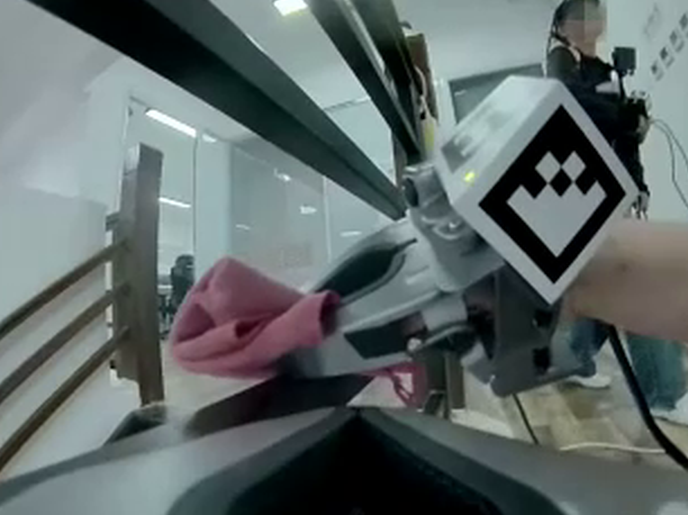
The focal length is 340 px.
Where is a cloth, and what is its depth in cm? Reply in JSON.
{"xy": [239, 318], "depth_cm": 17.1}
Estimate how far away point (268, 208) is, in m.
3.253
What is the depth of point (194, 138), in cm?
307.0
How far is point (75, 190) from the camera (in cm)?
195.5
